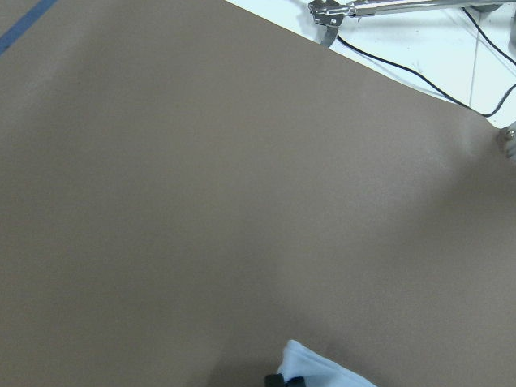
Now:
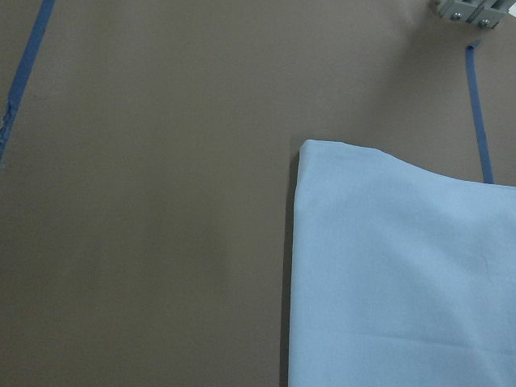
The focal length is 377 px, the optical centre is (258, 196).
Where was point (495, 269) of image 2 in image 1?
out of view
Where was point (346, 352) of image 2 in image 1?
out of view
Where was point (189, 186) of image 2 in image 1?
[92, 299]
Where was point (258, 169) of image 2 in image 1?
[201, 301]
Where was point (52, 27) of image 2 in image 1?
[17, 44]
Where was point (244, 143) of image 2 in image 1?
[196, 256]
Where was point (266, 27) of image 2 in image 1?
[282, 112]
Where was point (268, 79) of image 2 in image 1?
[261, 178]
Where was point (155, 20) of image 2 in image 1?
[146, 69]
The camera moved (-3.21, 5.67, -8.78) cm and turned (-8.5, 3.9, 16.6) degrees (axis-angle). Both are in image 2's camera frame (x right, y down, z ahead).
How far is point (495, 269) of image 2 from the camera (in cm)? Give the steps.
Same point in image 1: out of view, so can't triangulate
Depth ≈ 30.7 cm
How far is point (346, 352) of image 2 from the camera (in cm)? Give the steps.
Same point in image 1: out of view, so can't triangulate
Depth ≈ 26.0 cm
